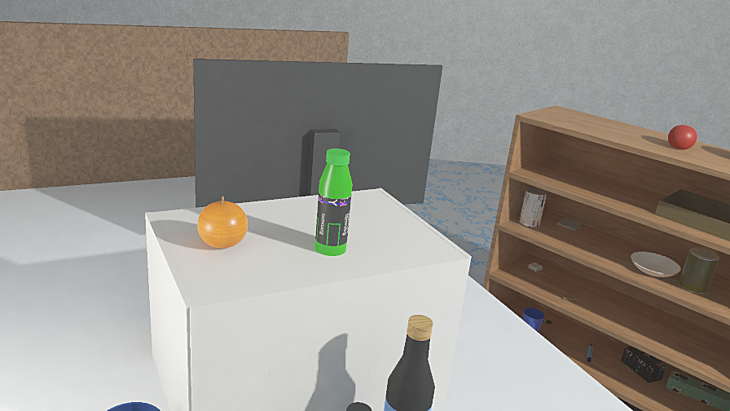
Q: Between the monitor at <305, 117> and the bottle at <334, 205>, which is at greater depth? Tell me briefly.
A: the monitor
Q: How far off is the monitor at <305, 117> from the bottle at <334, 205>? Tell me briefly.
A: roughly 0.500m
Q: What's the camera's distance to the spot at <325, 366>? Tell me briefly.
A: Looks like 0.811m.
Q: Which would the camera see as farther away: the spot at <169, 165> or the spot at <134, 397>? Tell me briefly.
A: That's the spot at <169, 165>.
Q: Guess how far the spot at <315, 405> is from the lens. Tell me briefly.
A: About 0.831m.
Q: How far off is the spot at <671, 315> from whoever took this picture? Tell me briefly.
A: Its depth is about 1.925m.
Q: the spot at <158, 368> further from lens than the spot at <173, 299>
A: Yes
